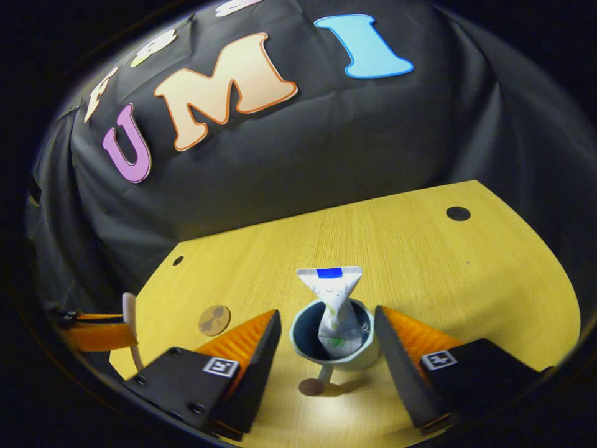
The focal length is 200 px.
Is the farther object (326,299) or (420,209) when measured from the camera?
(420,209)

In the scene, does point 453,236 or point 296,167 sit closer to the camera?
point 453,236

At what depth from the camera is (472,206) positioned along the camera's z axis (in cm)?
30.7

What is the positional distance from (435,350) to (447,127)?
549 millimetres

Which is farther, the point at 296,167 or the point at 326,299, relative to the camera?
the point at 296,167

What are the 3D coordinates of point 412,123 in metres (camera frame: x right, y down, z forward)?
(0.261, -0.279, 0.362)

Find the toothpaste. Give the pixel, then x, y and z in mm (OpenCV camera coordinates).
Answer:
(333, 298), at (22, 56, 122)

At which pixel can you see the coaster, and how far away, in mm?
[214,320], 320 mm

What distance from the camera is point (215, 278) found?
1.471 feet

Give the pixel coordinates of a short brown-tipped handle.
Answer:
(314, 386)

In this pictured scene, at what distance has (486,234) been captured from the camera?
232 millimetres

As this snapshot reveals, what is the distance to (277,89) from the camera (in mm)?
364

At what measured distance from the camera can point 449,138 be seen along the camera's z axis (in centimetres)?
36.1

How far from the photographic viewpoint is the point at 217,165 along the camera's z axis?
509mm

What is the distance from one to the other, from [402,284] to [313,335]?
0.158 m

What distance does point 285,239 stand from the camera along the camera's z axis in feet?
1.591

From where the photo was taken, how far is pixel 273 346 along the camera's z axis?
0.116 meters

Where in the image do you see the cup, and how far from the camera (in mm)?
(354, 361), 125 mm

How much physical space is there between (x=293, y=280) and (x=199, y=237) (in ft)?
1.702

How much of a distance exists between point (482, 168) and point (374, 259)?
48.0cm

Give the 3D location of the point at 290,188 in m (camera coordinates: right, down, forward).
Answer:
(-0.022, -0.106, 0.527)
